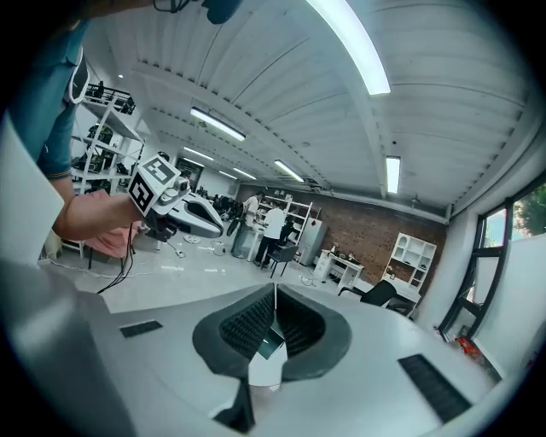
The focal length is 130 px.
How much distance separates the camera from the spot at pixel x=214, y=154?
481.6 cm
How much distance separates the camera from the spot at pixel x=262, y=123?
233.7 cm
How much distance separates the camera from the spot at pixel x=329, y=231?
433.6 cm
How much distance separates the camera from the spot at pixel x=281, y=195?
546.6 cm
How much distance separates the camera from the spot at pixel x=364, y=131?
154.3 cm
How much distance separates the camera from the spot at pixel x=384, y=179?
230.6 cm
